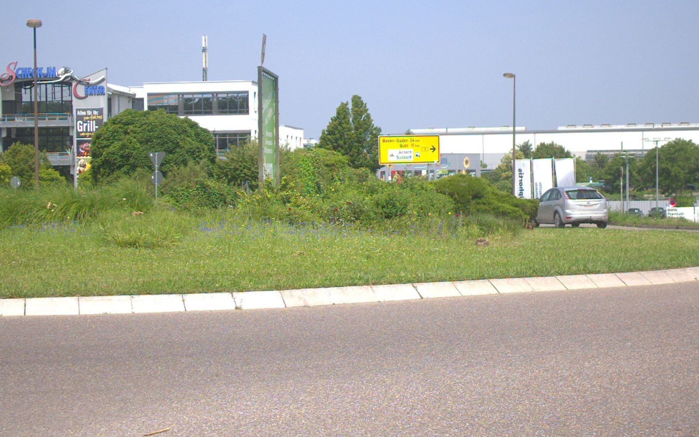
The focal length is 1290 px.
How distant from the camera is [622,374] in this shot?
9333mm

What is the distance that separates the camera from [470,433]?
738cm

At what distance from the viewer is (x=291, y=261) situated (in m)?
16.0

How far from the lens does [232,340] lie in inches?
425

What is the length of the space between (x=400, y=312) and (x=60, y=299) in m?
3.32

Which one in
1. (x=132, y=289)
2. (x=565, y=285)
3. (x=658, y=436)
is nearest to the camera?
(x=658, y=436)

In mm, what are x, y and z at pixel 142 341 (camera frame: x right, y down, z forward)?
(-1708, 1008, 10707)

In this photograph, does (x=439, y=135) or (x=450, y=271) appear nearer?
(x=450, y=271)

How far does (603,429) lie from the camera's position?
739cm

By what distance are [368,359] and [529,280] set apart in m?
5.31

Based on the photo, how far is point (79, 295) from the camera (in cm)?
1281

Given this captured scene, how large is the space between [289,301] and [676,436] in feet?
21.0

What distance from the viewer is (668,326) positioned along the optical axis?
1165 cm

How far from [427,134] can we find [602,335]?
39342 millimetres

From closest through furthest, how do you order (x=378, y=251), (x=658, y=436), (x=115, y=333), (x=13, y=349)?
(x=658, y=436) < (x=13, y=349) < (x=115, y=333) < (x=378, y=251)

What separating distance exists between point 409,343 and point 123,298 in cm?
349

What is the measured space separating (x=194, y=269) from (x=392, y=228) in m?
6.43

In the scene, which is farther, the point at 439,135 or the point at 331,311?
the point at 439,135

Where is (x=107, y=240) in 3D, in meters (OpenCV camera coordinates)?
(-3.36, 0.30, 17.98)

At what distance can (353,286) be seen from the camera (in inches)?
537

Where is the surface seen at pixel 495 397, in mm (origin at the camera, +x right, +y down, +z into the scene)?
(943, 1147, 8379)

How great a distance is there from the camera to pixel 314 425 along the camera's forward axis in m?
7.50

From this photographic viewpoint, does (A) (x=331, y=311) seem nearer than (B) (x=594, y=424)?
No
